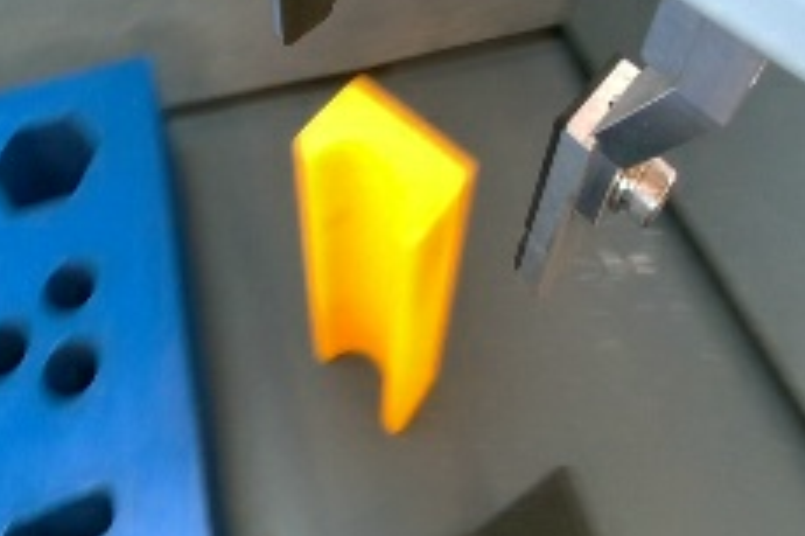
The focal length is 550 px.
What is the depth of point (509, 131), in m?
0.32
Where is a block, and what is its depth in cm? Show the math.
Position in the image: (383, 197)
Edges: (302, 242), (457, 269)
Span in pixels = sqrt((457 - 302)^2 + (269 - 242)^2) = 157 px
Physical span ≈ 5.5 cm
Distance from the camera = focal length * physical span / span in pixels = 550 * 5.5 / 157 = 19.3 cm
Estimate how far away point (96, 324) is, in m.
0.19
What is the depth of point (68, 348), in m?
0.19
